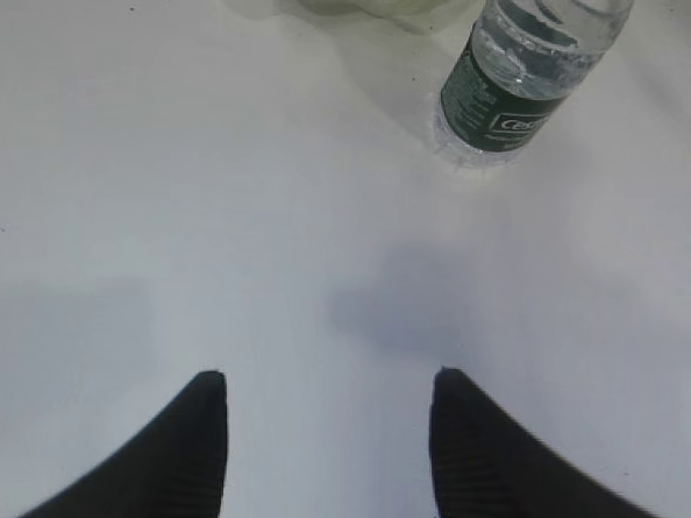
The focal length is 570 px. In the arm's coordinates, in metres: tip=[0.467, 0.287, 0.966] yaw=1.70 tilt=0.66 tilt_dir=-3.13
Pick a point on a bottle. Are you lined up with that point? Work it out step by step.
Bottle: pixel (532, 49)
Spot straight below the gripper: (291, 423)
Offset right in the picture ~ 0.098 m
Offset up in the picture ~ 0.160 m
Picture right, in the arm's axes = (cos(yaw), sin(yaw)) = (cos(1.70), sin(1.70)) = (-0.129, 0.992)
Picture up, in the arm's axes = (-sin(yaw), cos(yaw)) = (-0.992, -0.129)
Move = offset right * picture right + offset up * picture up = 0.098 * (-0.129, 0.992) + 0.160 * (-0.992, -0.129) = (-0.171, 0.077) m
New position = tip + move = (0.467, 0.287) + (-0.171, 0.077) = (0.296, 0.364) m
Length of the move = sqrt((-0.171)**2 + 0.077**2) = 0.188 m
Lined up (within 0.02 m)? 0.188 >= 0.02, so no
